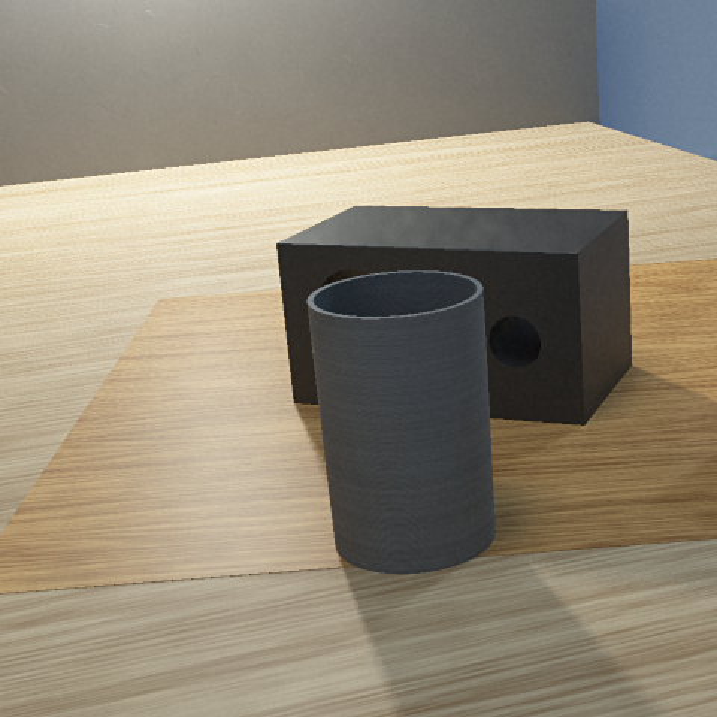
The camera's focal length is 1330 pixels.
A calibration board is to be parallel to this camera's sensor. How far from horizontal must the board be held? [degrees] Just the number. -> 72
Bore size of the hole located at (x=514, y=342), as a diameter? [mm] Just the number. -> 22
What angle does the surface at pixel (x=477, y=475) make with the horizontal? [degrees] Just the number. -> 89
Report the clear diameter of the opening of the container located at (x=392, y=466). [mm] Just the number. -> 52
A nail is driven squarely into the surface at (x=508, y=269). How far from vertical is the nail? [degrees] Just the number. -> 90
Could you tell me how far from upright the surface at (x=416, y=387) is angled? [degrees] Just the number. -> 0
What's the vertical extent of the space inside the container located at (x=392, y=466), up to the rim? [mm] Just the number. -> 79
